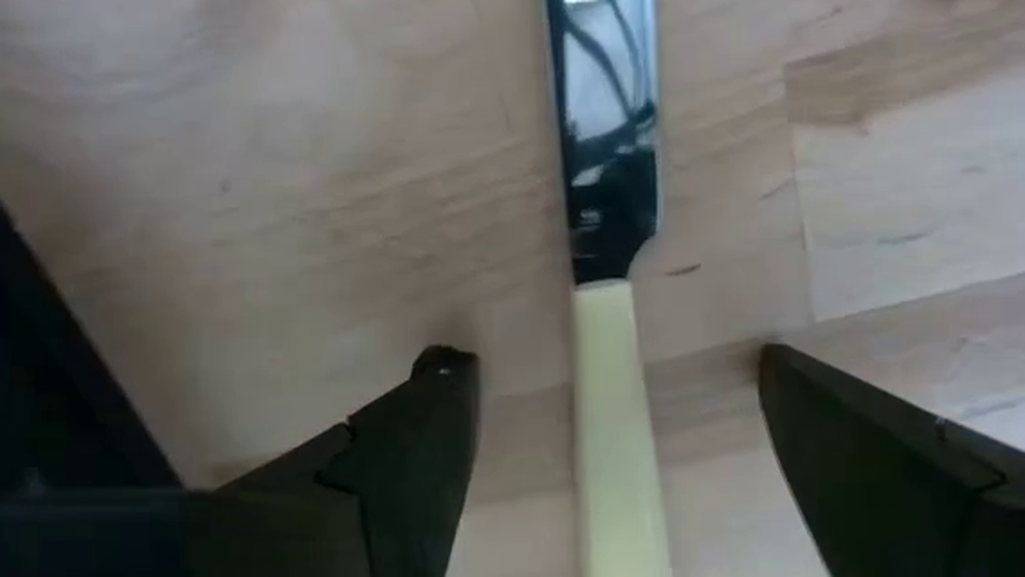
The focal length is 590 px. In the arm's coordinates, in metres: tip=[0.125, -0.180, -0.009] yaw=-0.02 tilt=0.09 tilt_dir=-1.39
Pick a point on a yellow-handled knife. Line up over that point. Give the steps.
Yellow-handled knife: at (611, 421)
Where the gripper would land: (615, 365)
Error right in the picture ≈ -0.001 m
Error up in the picture ≈ -0.012 m
Picture right, in the arm's axes = (cos(yaw), sin(yaw)) = (cos(-0.02), sin(-0.02)) = (1.000, -0.020)
Picture up, in the arm's axes = (-sin(yaw), cos(yaw)) = (0.020, 1.000)
Move = error right × picture right + error up × picture up = -0.001 × (1.000, -0.020) + (-0.012) × (0.020, 1.000) = (-0.001, -0.012) m
Goal = tip + move = (0.125, -0.180) + (-0.001, -0.012) = (0.124, -0.192) m
Distance to move = √((-0.001)² + (-0.012)²) = 0.012 m
Lined up already (within 0.02 m)? 0.012 < 0.02, so yes
